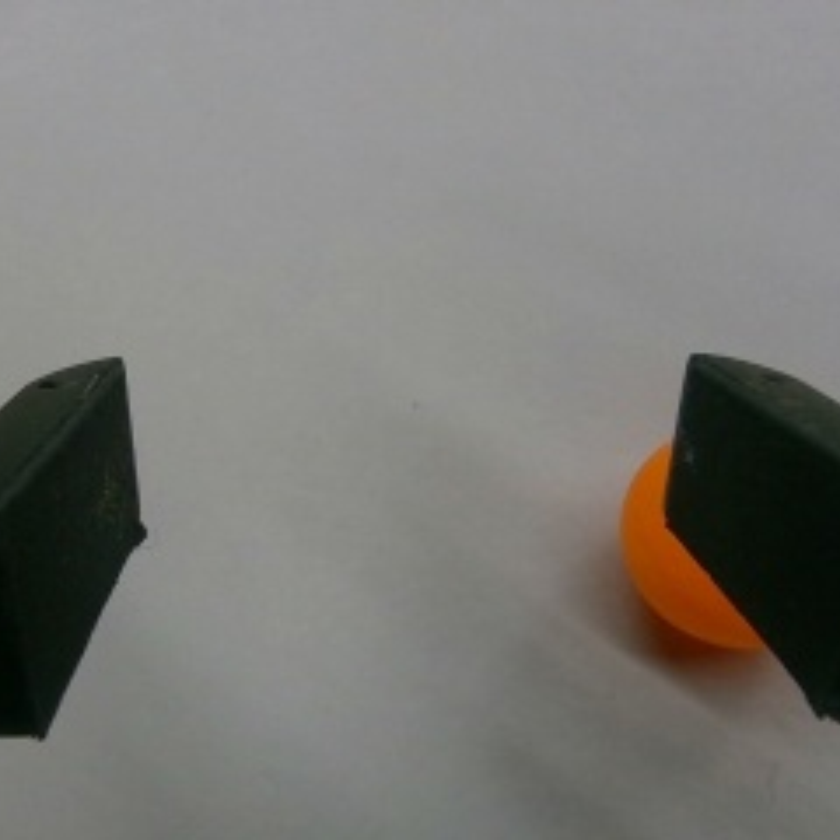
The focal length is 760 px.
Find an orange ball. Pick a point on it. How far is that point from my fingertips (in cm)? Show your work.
Where the fingertips would meet: at (408, 463), depth ≈ 11.2 cm
Orange ball: at (677, 586), depth ≈ 13.4 cm
Forward = object depth - fingertip depth = 13.4 - 11.2 = 2.2 cm
Right of the fingertips ≈ 4.9 cm
Down from the fingertips ≈ 2.3 cm
Straight-line distance = √(forward² + right² + down²) = √(2.2² + 4.9² + 2.3²) = 5.8 cm
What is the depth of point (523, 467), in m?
0.171
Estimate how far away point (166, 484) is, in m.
0.186
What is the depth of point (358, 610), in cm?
16.1
